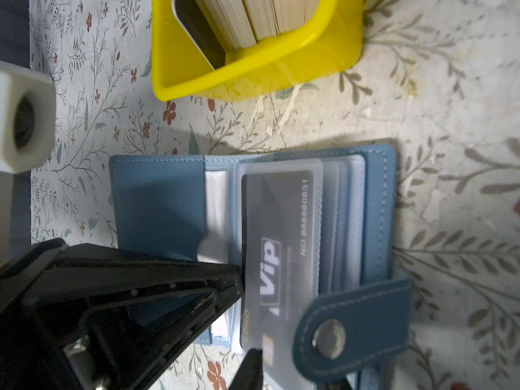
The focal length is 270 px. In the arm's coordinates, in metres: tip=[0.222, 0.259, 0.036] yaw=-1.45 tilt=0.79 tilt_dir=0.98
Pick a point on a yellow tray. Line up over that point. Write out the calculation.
Yellow tray: pixel (252, 72)
Spot straight below the gripper: (331, 338)
Gap right in the picture ≈ -0.012 m
Gap up in the picture ≈ 0.098 m
Picture right, in the arm's axes = (cos(yaw), sin(yaw)) = (cos(-1.45), sin(-1.45)) = (0.121, -0.993)
Picture up, in the arm's axes = (-sin(yaw), cos(yaw)) = (0.993, 0.121)
Move = gap right * picture right + gap up * picture up = -0.012 * (0.121, -0.993) + 0.098 * (0.993, 0.121) = (0.096, 0.024) m
Goal = tip + move = (0.222, 0.259) + (0.096, 0.024) = (0.318, 0.283) m
Distance to move = sqrt(0.096^2 + 0.024^2) = 0.099 m
Lined up before the move (within 0.02 m)? 0.099 >= 0.02, so no
